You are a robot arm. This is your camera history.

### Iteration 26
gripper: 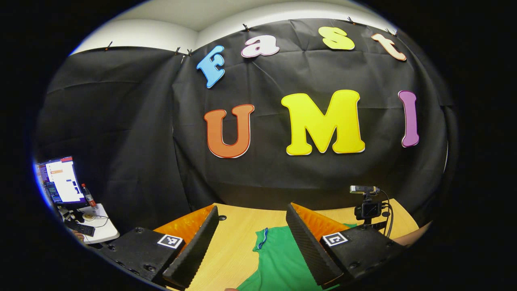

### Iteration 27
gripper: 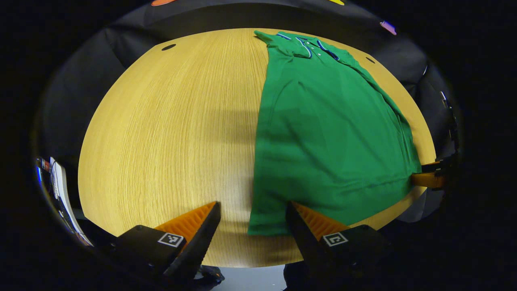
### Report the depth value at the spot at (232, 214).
13.1 cm

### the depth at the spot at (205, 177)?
14.0 cm

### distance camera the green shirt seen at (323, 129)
16.1 cm

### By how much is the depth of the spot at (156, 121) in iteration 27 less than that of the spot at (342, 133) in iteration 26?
27.7 cm

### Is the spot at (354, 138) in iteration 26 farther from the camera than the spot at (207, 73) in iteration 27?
yes

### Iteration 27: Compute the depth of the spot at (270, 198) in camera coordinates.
13.7 cm

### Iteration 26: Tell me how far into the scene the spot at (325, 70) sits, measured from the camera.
41.9 cm

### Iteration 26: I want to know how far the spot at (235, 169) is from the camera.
61.9 cm

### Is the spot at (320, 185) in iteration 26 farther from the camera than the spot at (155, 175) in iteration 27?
yes

